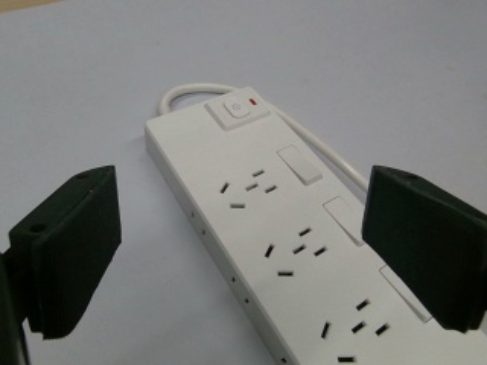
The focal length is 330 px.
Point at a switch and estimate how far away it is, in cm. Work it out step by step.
Position in the image: (306, 171)
Opposite edges: (284, 150), (316, 181)
Span in the image = √((316 − 284)² + (181 − 150)²) = 45 px
True span ≈ 2.8 cm
Depth = focal length × true span / span in the image = 330 × 2.8 / 45 = 20.5 cm
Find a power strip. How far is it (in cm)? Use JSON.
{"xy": [335, 314], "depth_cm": 15.3}
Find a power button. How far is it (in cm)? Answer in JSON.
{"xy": [238, 107], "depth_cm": 22.5}
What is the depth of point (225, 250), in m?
0.168
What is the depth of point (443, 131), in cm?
26.4
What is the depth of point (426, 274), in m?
0.081
